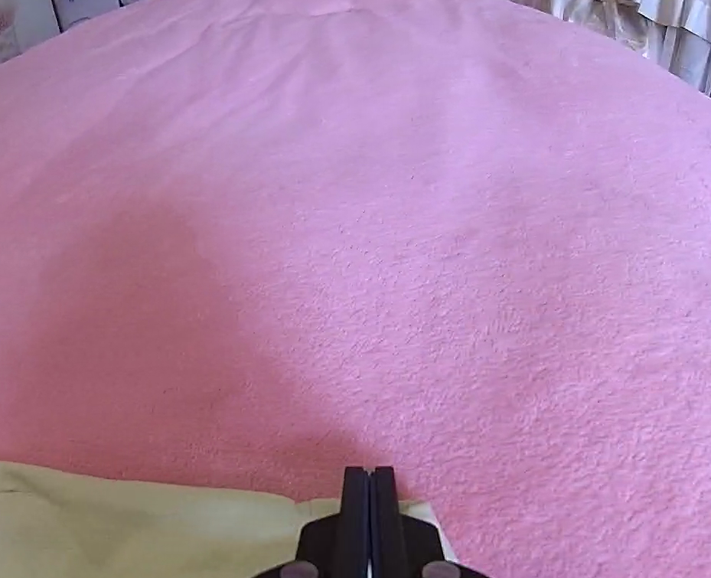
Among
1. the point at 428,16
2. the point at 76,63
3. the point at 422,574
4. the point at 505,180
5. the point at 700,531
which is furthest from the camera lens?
the point at 76,63

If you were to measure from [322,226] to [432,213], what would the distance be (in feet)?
0.163

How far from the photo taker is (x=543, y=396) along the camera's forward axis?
0.143 meters

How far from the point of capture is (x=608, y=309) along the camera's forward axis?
0.169 metres

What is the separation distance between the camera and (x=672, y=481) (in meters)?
0.116

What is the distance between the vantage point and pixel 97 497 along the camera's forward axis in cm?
12.1

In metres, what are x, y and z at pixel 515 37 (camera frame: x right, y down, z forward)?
(0.152, -0.254, 0.397)

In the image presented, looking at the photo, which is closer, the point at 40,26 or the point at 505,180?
the point at 505,180

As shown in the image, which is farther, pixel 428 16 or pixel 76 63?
pixel 76 63

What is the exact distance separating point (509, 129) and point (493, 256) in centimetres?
11.9

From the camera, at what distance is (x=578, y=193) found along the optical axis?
0.728 ft

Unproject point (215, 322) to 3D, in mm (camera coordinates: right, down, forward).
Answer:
(-53, 12, 173)

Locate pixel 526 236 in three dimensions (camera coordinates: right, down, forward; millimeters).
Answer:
(75, -25, 199)

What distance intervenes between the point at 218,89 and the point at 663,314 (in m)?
0.349

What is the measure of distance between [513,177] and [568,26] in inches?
14.11

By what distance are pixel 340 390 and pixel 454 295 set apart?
58mm

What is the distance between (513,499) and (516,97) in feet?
0.895

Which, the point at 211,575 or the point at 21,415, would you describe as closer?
the point at 211,575

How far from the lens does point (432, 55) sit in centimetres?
35.9

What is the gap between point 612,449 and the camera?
0.128m

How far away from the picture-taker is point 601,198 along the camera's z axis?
0.219 m

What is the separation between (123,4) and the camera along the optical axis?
1.547m

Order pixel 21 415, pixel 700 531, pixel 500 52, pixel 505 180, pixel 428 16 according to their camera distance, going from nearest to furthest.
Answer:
pixel 700 531
pixel 21 415
pixel 505 180
pixel 500 52
pixel 428 16
